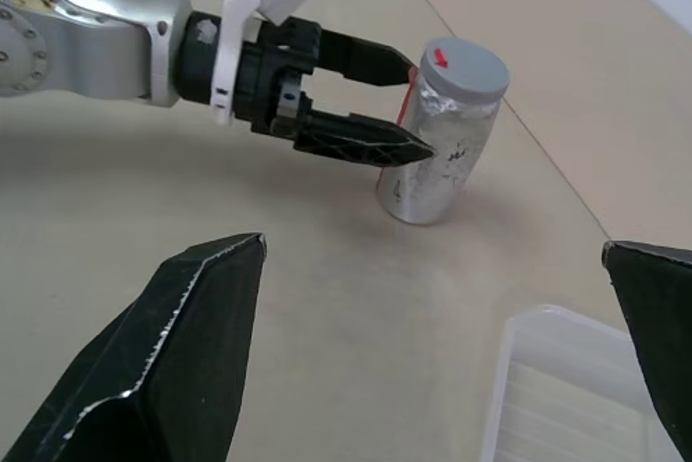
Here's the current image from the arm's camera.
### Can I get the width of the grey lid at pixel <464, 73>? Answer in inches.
Around 1.9in

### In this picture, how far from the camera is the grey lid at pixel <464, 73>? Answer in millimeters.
Around 298mm

